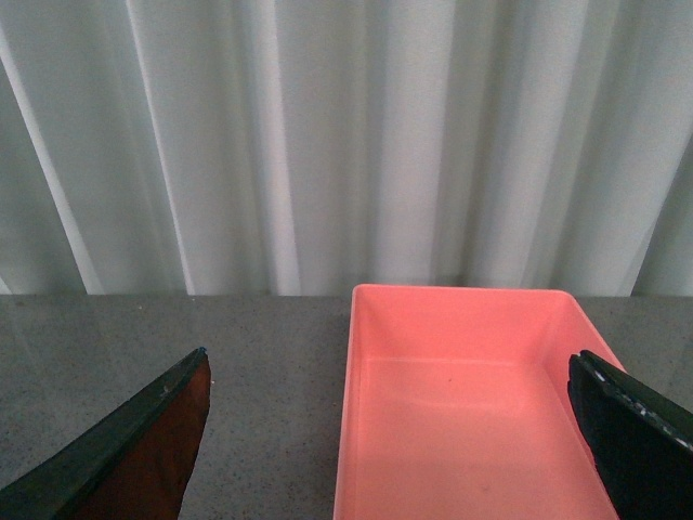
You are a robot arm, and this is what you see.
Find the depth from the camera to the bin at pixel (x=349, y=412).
The estimated depth of the bin at pixel (x=349, y=412) from the camera is 35.7 cm.
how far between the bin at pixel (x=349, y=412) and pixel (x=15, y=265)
Between the bin at pixel (x=349, y=412) and pixel (x=15, y=265), the distance is 61.4 cm.
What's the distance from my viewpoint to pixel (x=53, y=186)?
From where the picture was taken, pixel (x=53, y=186) is about 57.9 cm away.
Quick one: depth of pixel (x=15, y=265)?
The z-distance from the camera to pixel (x=15, y=265) is 66.5 cm.
